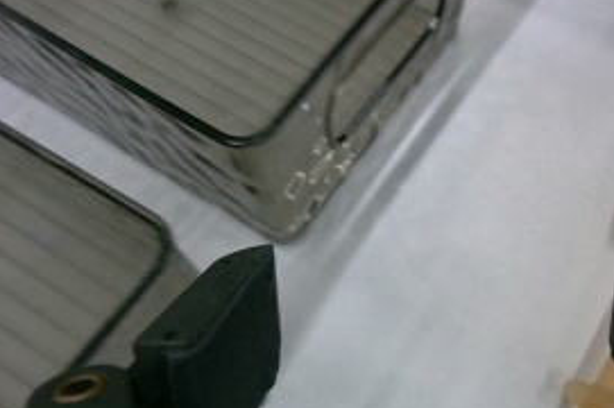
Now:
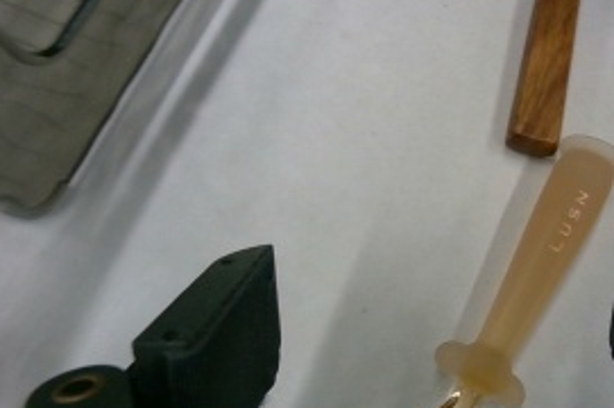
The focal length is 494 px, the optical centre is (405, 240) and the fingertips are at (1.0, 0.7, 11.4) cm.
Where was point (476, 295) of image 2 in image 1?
[592, 350]
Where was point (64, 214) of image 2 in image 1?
[303, 244]
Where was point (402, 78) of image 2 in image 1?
[546, 184]
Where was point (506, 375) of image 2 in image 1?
out of view
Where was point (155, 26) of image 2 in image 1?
[380, 124]
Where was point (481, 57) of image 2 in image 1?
[604, 178]
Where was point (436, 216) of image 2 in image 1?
[565, 288]
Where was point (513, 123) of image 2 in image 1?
out of view
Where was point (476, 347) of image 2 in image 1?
[595, 387]
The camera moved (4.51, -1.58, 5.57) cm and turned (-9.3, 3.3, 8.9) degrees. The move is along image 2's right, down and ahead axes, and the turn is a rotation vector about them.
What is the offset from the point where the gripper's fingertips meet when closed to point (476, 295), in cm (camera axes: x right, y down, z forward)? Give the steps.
Match in image 1: (592, 350)
Lens distortion: small
Without the rotation = (592, 350) rotated by (9.3, -3.3, -8.9) degrees = (565, 240)
Disparity in x = 565 − 476 = 89 px
Pixels from centre = 565 − 405 = 160 px
Depth = (focal length × move right − pixels from centre × move ahead) / disparity = (494 × 4.51 − 160 × 5.57) / 89 = (2227.94 − 891.2) / 89 = 1336.74 / 89 = 15.0 cm
Right of the camera = (x − centre x) × depth / focal length = (476 − 405) × 15.0 / 494 = 2.2 cm
Down from the camera = (y − centre y) × depth / focal length = (295 − 240) × 15.0 / 494 = 1.7 cm
From the fingertips = (right, down, depth) − fingertips = (2.2, 1.7, 15.0) − (1.0, 0.7, 11.4) = (1.2, 1.0, 3.6) cm
Would closing now pinch that exact spot? no
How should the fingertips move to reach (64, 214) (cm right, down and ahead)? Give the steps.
Match in image 1: (303, 244)
Lens distortion: small
Without the rotation = (303, 244) rotated by (9.3, -3.3, -8.9) degrees = (267, 181)
Disparity in x = 267 − 64 = 203 px
Pixels from centre = 267 − 405 = -138 px
Depth = (focal length × move right − pixels from centre × move ahead) / disparity = (494 × 4.51 − (-138) × 5.57) / 203 = (2227.94 − (-768.66)) / 203 = 2996.6 / 203 = 14.8 cm
Right of the camera = (x − centre x) × depth / focal length = (64 − 405) × 14.8 / 494 = -10.2 cm
Down from the camera = (y − centre y) × depth / focal length = (214 − 240) × 14.8 / 494 = -0.8 cm
From the fingertips = (right, down, depth) − fingertips = (-10.2, -0.8, 14.8) − (1.0, 0.7, 11.4) = (-11.2, -1.5, 3.4) cm
Would closing now pinch that exact spot? no
